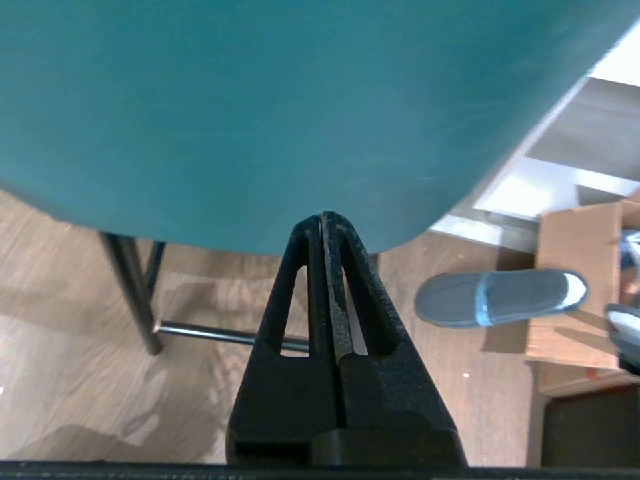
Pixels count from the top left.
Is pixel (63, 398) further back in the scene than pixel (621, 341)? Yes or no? yes
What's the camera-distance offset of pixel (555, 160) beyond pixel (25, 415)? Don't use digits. eight inches
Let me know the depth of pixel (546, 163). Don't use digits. thirty-eight inches
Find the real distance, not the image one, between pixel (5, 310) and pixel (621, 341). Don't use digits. forty-four inches
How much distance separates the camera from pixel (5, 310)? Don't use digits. thirty-four inches
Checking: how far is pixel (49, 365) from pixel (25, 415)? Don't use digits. four inches
